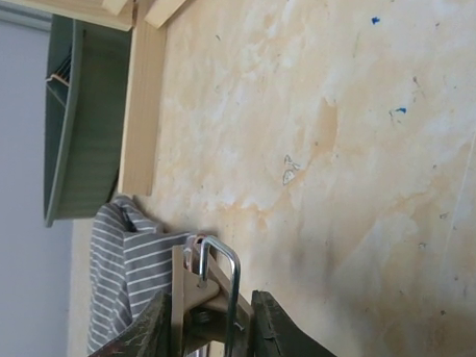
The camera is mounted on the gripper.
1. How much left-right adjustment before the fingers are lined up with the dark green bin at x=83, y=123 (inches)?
Maybe 4.8 inches to the left.
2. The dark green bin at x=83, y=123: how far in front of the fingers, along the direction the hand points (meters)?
Looks like 0.239 meters.
